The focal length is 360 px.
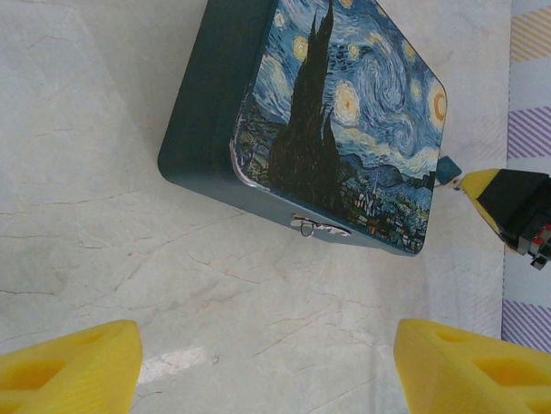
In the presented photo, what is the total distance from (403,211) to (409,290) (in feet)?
0.656

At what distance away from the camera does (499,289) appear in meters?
0.613

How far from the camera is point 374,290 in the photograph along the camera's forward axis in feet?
1.144

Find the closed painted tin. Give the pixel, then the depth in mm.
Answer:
(343, 112), 185 mm

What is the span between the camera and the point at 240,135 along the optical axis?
0.142 metres

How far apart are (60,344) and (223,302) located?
15.8 centimetres

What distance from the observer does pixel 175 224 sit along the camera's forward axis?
20.4 centimetres

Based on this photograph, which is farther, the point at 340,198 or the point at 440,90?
the point at 440,90

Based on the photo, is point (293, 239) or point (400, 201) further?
point (293, 239)

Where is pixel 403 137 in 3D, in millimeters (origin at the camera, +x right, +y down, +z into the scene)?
(81, -44, 228)

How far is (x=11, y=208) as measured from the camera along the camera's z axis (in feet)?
0.494

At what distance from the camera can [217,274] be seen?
225 millimetres

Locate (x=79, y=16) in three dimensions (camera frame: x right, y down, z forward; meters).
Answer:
(-0.094, -0.091, 0.166)

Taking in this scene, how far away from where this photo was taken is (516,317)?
0.662 meters

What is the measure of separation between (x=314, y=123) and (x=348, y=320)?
0.211 meters

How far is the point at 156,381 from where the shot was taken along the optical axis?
0.652ft

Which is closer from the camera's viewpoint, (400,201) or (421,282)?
(400,201)

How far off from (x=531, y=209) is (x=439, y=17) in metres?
0.259
